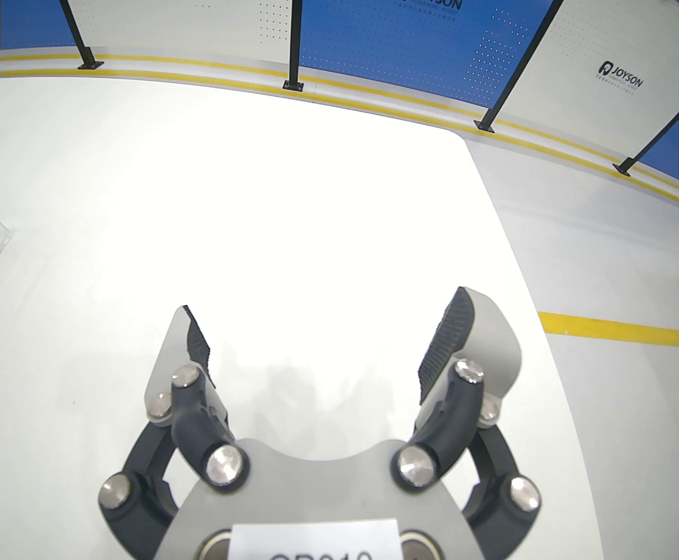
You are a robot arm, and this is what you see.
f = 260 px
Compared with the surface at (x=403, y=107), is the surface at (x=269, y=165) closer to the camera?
yep
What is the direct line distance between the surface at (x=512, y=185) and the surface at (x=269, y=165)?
191 centimeters
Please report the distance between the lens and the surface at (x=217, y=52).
145 centimeters
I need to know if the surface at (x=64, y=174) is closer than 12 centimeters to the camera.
nope
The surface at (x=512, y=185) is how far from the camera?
164 centimeters
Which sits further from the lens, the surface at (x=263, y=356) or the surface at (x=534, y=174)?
the surface at (x=534, y=174)
